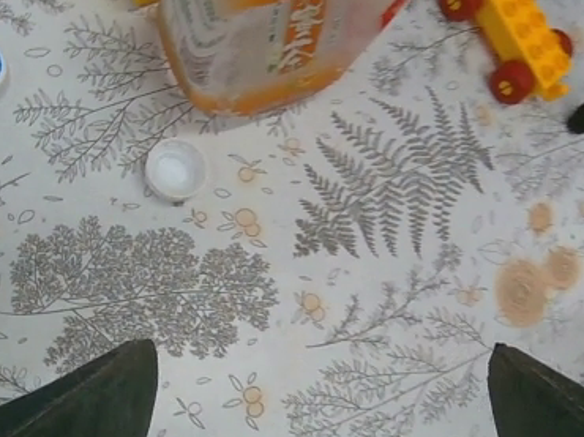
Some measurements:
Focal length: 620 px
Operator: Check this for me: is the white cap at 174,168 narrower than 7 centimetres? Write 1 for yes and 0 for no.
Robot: 1
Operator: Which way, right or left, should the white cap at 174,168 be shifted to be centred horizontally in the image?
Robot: right
